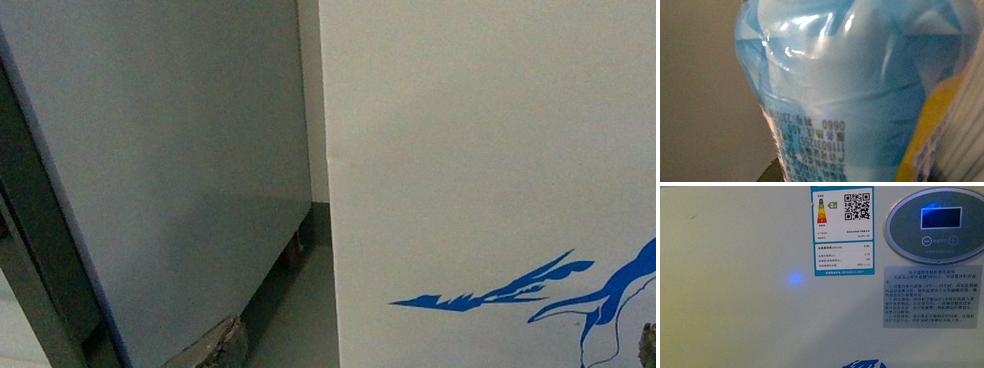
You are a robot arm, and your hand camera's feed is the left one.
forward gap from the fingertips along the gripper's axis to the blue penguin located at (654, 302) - 147 mm.
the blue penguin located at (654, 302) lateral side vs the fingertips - Right.
